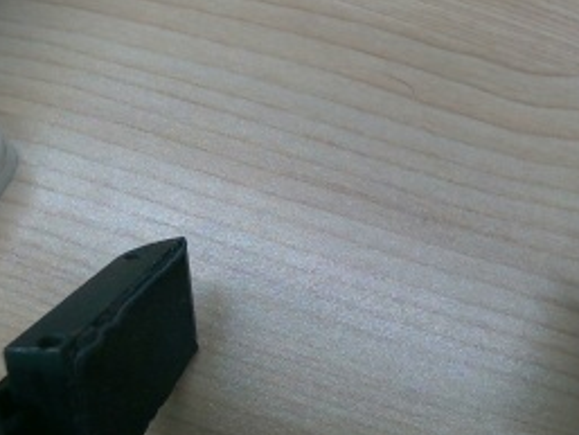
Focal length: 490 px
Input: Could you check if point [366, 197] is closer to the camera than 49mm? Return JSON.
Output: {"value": false}
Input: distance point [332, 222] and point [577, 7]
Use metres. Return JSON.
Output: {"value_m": 0.093}
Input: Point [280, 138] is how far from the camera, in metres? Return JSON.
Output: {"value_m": 0.119}
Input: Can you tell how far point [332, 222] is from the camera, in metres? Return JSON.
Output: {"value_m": 0.110}
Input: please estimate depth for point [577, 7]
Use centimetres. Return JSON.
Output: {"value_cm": 12.7}
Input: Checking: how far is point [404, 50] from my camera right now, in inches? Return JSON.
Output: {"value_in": 5.0}
